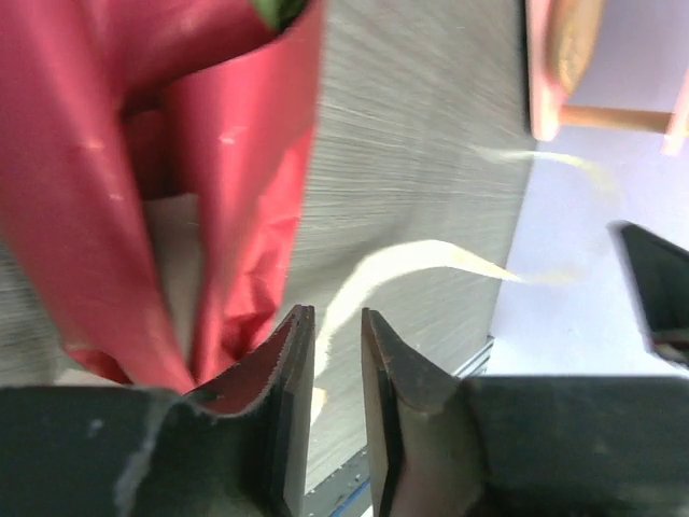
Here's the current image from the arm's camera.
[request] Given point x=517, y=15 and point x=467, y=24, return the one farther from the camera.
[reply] Point x=517, y=15.
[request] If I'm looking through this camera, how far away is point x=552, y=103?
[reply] 62.7 cm.
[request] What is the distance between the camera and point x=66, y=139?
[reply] 9.7 cm.
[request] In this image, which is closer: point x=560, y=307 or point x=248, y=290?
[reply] Point x=248, y=290.
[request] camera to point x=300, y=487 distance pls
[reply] 11.3 cm.
